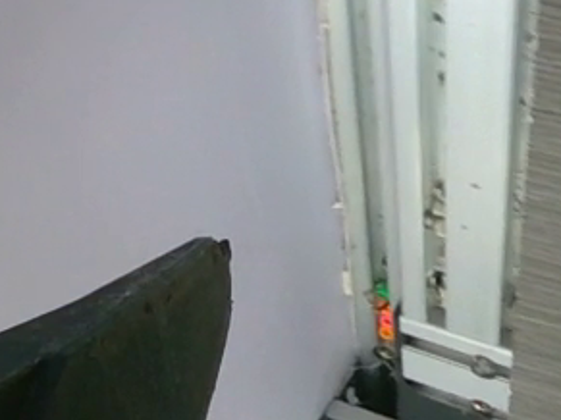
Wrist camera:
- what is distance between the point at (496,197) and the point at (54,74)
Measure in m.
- around 0.13 metres
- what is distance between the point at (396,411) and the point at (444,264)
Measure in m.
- around 0.12 metres
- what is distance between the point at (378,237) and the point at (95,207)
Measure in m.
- around 0.14 metres
